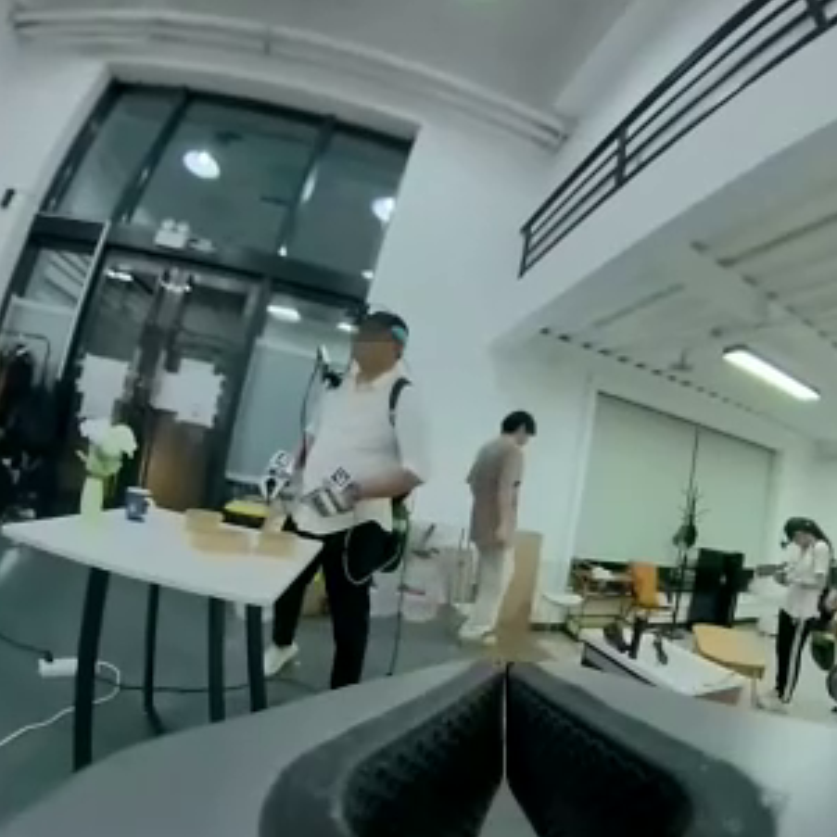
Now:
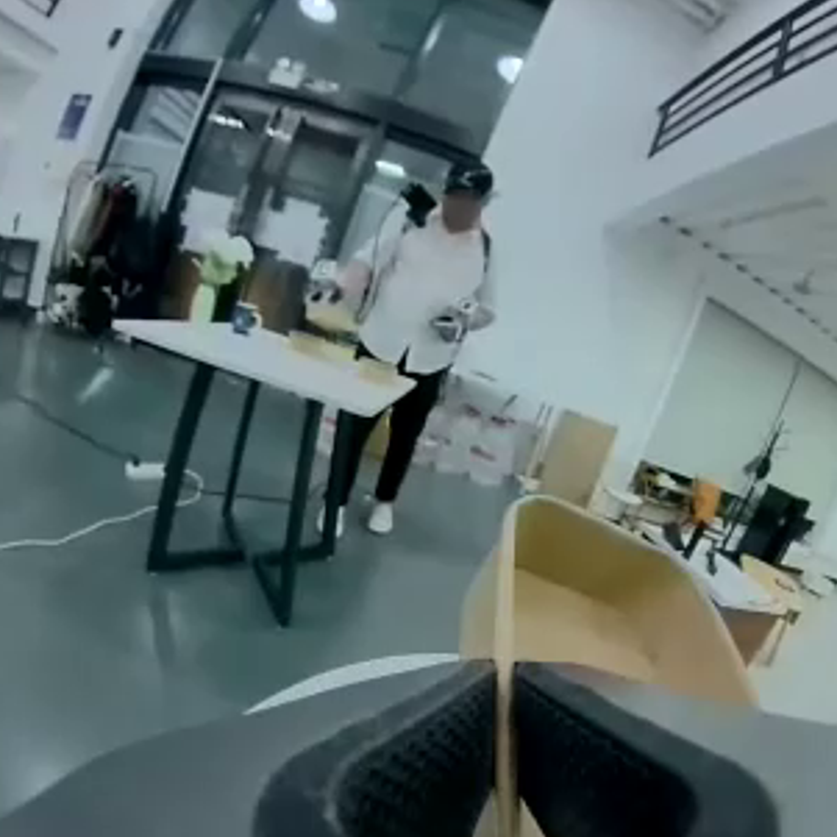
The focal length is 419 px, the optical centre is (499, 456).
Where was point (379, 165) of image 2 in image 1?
[270, 317]
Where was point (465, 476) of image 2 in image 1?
[397, 617]
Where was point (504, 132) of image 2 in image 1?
[384, 270]
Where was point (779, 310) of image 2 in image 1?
[667, 387]
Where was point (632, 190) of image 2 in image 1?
[510, 309]
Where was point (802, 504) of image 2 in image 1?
[736, 557]
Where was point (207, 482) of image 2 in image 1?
[123, 674]
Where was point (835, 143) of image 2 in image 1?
[682, 232]
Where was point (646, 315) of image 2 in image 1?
[545, 421]
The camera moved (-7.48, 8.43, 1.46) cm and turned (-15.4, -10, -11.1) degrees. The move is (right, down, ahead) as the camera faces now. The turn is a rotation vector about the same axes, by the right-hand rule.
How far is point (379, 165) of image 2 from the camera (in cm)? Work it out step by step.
Match in image 1: (270, 317)
Lens distortion: too large to triangulate
Depth by eye ~ 305.2 cm
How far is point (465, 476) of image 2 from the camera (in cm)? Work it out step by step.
Match in image 1: (397, 617)
Lens distortion: small
Without the rotation = (397, 617) rotated by (15.4, 10, 11.1) degrees = (460, 481)
Parallax in x = 460 - 465 = -5 px, too small to triangulate
Depth by eye ~ 312.3 cm
